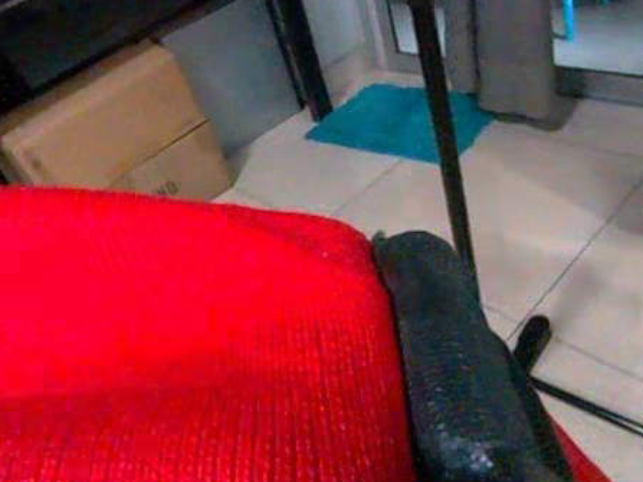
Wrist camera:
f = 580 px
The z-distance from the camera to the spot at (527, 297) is 99.6 centimetres.
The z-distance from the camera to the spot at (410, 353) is 6.5 centimetres.
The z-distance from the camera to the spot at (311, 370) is 6.2 centimetres.
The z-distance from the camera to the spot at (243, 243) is 7.6 centimetres.
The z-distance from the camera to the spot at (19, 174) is 133.1 centimetres.
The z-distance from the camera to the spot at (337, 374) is 6.2 centimetres.
